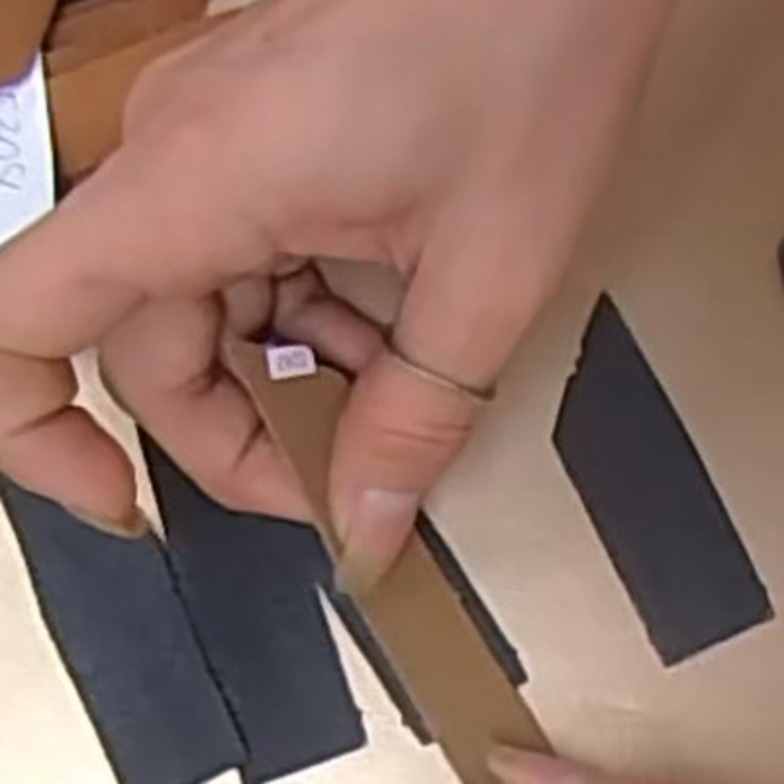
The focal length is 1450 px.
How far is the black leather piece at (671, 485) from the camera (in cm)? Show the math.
Endpoints: (598, 296), (761, 624)
True size ≈ 6.8 cm
Size in pixels = sqrt((761 - 598)^2 + (624 - 296)^2) = 366 px
Distance from the camera = focal length * true size / size in pixels = 1450 * 6.8 / 366 = 26.9 cm
